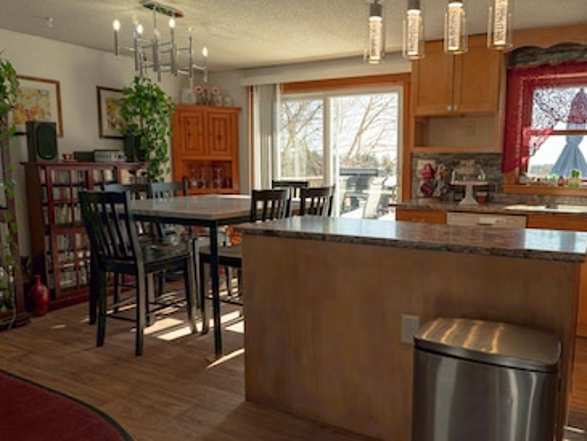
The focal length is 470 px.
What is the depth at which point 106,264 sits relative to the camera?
10.8ft

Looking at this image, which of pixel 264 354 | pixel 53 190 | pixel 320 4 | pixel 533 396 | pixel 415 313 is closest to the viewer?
pixel 533 396

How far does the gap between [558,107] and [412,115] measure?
1216mm

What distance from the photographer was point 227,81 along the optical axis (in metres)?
5.86

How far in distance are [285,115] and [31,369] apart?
3.64 meters

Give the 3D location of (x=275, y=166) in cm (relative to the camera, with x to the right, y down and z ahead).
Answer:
(-17, -64, 572)

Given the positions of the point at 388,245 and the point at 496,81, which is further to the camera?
the point at 496,81

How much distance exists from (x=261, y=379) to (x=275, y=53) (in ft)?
11.6

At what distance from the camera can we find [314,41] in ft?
14.1

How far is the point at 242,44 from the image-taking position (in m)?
4.51

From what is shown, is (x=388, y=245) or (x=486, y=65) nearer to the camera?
(x=388, y=245)

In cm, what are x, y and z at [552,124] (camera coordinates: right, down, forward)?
(215, -79, 364)

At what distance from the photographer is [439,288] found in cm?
178

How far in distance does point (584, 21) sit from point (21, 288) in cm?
470

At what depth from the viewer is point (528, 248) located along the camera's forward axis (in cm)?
155

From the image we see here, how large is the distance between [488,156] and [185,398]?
3.10 meters

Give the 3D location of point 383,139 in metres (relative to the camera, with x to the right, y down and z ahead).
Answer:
(0.97, -0.85, 4.89)

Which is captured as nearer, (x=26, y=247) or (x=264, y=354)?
(x=264, y=354)

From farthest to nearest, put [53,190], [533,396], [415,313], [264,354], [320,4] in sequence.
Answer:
1. [53,190]
2. [320,4]
3. [264,354]
4. [415,313]
5. [533,396]

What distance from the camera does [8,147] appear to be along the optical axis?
3938mm

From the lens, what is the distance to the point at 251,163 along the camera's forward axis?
5.80 meters

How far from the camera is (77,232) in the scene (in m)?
4.48

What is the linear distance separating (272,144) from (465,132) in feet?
7.76
